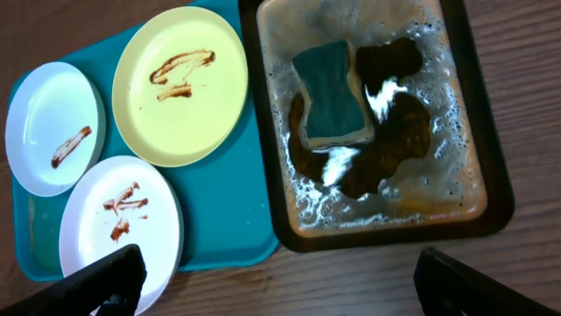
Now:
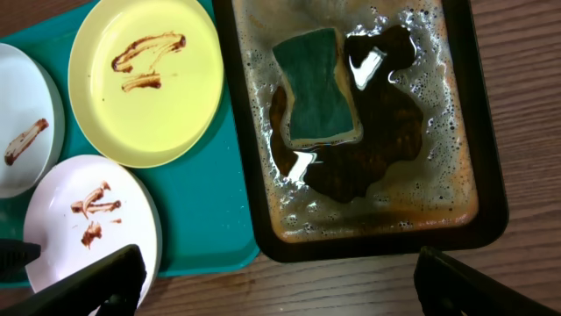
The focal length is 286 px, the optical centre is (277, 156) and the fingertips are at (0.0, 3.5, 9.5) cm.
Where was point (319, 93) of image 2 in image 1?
[333, 95]
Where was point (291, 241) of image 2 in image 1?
[307, 236]
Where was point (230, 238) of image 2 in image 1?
[248, 234]
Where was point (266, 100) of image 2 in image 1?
[285, 105]
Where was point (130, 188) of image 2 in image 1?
[157, 186]
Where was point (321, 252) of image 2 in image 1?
[335, 243]
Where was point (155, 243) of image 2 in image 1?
[177, 238]
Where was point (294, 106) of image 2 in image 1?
[310, 109]
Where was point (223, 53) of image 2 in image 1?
[249, 65]
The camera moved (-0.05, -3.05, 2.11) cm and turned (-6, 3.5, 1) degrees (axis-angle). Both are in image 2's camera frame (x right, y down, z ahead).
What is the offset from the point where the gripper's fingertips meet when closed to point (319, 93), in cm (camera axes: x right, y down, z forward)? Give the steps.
Same point in image 1: (333, 95)
Lens distortion: small
Without the rotation = (333, 95) rotated by (6, -3.5, -1) degrees = (315, 63)
Shift in y = 63 - 93 = -30 px
Pixels from centre = 63 - 156 = -93 px
Depth = (focal length * move down - pixels from centre * move ahead) / shift = (286 * (-3.05) - (-93) * 2.11) / (-30) = (-872.3 - (-196.23)) / (-30) = -676.07 / (-30) = 22.5 cm
Right of the camera = (x - centre x) * depth / focal length = (319 - 277) * 22.5 / 286 = 3.3 cm
Down from the camera = (y - centre y) * depth / focal length = (93 - 156) * 22.5 / 286 = -5.0 cm
From the fingertips = (right, down, depth) - fingertips = (3.3, -5.0, 22.5) - (0.0, 3.5, 9.5) = (3.3, -8.5, 13.0) cm
Between the fingers? no
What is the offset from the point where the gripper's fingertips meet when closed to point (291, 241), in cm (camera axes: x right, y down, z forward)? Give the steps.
Same point in image 1: (307, 236)
Lens distortion: small
Without the rotation = (307, 236) rotated by (6, -3.5, -1) degrees = (290, 204)
Shift in y = 204 - 241 = -37 px
Pixels from centre = 204 - 156 = 48 px
Depth = (focal length * move down - pixels from centre * move ahead) / shift = (286 * (-3.05) - 48 * 2.11) / (-37) = (-872.3 - 101.28) / (-37) = -973.58 / (-37) = 26.3 cm
Right of the camera = (x - centre x) * depth / focal length = (291 - 277) * 26.3 / 286 = 1.3 cm
Down from the camera = (y - centre y) * depth / focal length = (241 - 156) * 26.3 / 286 = 7.8 cm
From the fingertips = (right, down, depth) - fingertips = (1.3, 7.8, 26.3) - (0.0, 3.5, 9.5) = (1.3, 4.3, 16.8) cm
Between the fingers? no
